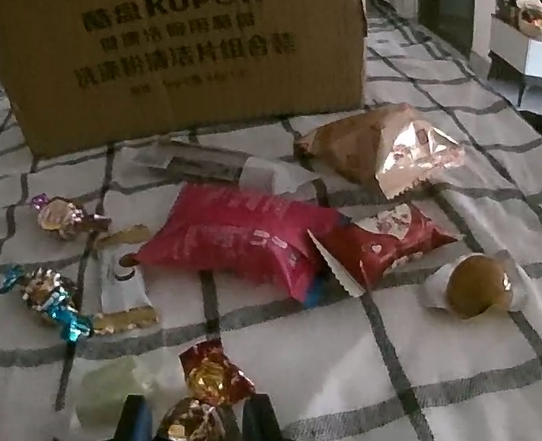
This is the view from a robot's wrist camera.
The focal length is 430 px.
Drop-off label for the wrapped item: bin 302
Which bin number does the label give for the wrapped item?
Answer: The label says the wrapped item should go in bin 302.
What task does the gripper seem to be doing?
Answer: Picking up wrapped sweets
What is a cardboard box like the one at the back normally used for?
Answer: It is normally used for packing, storing or shipping goods.
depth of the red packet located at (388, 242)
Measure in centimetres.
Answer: 16.4
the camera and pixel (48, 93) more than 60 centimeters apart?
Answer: no
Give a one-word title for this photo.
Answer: Treats
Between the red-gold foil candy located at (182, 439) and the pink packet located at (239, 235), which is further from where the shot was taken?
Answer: pink packet
